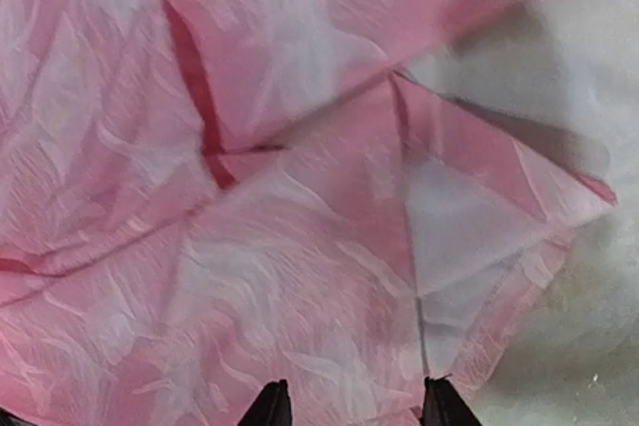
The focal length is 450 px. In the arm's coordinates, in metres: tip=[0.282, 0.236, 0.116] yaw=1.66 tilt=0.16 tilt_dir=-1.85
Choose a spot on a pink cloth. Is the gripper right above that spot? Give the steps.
Pink cloth: pixel (139, 12)
Going straight down, the gripper lands at: (390, 205)
Offset right in the picture ~ -0.107 m
Offset up in the picture ~ 0.085 m
Picture right, in the arm's axes = (cos(yaw), sin(yaw)) = (cos(1.66), sin(1.66)) = (-0.089, 0.996)
Picture up, in the arm's axes = (-sin(yaw), cos(yaw)) = (-0.996, -0.089)
Move = offset right * picture right + offset up * picture up = -0.107 * (-0.089, 0.996) + 0.085 * (-0.996, -0.089) = (-0.075, -0.114) m
New position = tip + move = (0.282, 0.236) + (-0.075, -0.114) = (0.207, 0.122) m
Distance to move = sqrt((-0.075)**2 + (-0.114)**2) = 0.136 m
Lined up (within 0.02 m)? 0.136 >= 0.02, so no
